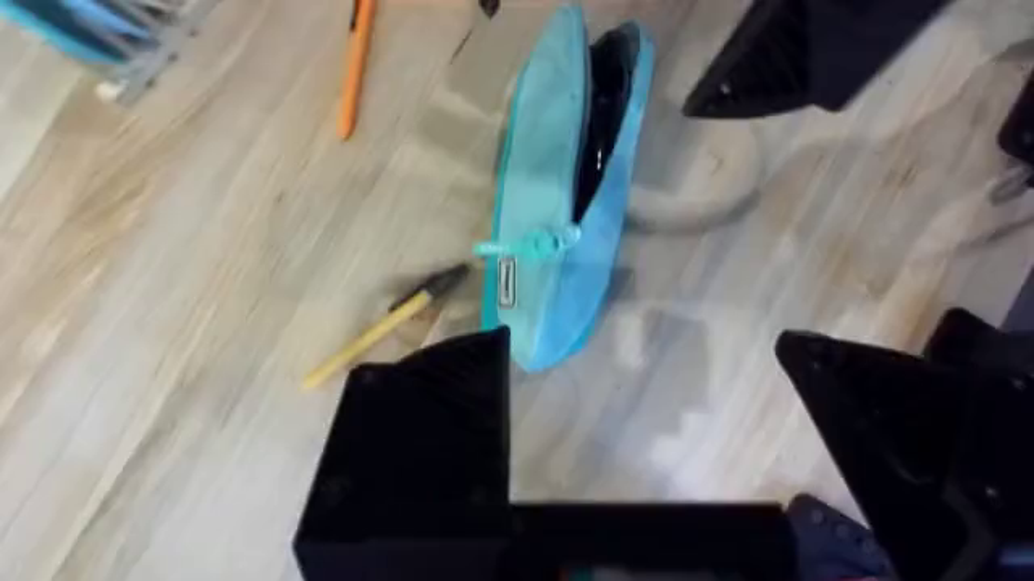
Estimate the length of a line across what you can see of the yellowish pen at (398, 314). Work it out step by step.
Actual size ≈ 14.4 cm
Edges: (302, 385), (465, 265)
Size in pixels = sqrt((465 - 302)^2 + (385 - 265)^2) = 202 px
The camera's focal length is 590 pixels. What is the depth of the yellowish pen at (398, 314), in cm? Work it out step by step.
Distance = focal length * actual size / size in pixels = 590 * 14.4 / 202 = 42.1 cm
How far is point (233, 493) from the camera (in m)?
0.422
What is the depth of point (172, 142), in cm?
43.4
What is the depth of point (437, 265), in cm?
43.1
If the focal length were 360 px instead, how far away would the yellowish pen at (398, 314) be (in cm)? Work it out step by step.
Distance = focal length * actual size / size in pixels = 360 * 14.4 / 202 = 25.7 cm
